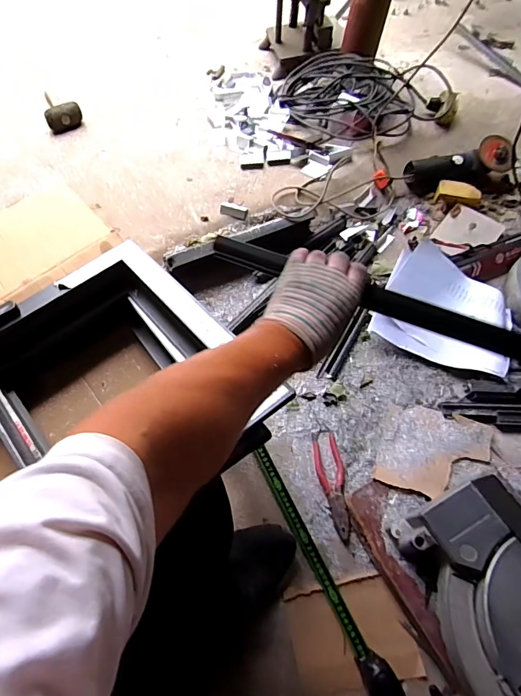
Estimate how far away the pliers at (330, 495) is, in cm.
78.7
